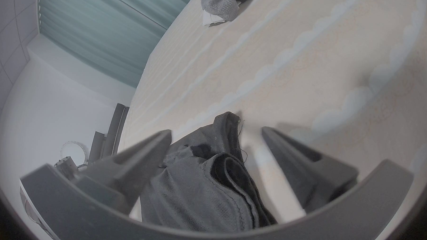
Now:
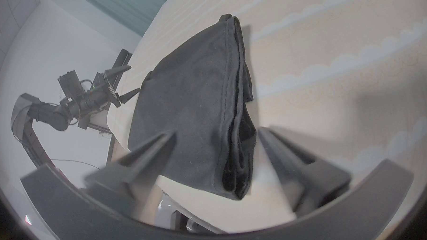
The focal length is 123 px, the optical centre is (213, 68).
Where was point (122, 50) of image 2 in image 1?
[118, 104]
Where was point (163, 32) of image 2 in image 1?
[152, 97]
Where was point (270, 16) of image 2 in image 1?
[291, 115]
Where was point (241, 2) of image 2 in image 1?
[237, 77]
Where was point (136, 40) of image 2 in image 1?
[130, 93]
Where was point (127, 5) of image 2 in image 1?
[115, 59]
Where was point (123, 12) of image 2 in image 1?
[113, 66]
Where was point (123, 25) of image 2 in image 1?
[115, 79]
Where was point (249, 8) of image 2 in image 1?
[252, 92]
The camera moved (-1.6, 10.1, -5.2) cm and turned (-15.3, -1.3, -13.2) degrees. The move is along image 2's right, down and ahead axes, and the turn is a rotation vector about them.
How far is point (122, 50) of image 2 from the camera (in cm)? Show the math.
Match in image 1: (118, 104)
Lens distortion: too large to triangulate
Depth by eye ≈ 209.5 cm
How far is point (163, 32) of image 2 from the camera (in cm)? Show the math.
Match in image 1: (152, 97)
Lens distortion: too large to triangulate
Depth by eye ≈ 51.8 cm
